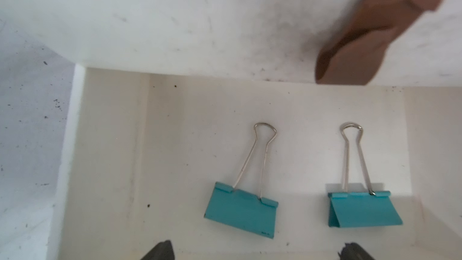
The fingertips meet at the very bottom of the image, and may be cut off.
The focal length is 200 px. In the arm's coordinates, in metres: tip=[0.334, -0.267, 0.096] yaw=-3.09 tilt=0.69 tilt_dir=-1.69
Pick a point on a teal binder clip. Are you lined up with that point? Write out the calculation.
Teal binder clip: pixel (244, 210)
Spot straight below the gripper: (250, 228)
Error right in the image ≈ -0.004 m
Error up in the image ≈ 0.012 m
Image right, in the arm's axes = (cos(yaw), sin(yaw)) = (cos(-3.09), sin(-3.09)) = (-0.999, -0.052)
Image up, in the arm's axes = (-sin(yaw), cos(yaw)) = (0.052, -0.999)
Move = error right * image right + error up * image up = -0.004 * (-0.999, -0.052) + 0.012 * (0.052, -0.999) = (0.005, -0.012) m
Target = tip + move = (0.334, -0.267) + (0.005, -0.012) = (0.339, -0.279) m
Distance to move = sqrt(0.005^2 + (-0.012)^2) = 0.013 m
Lined up (within 0.02 m)? 0.013 < 0.02, so yes
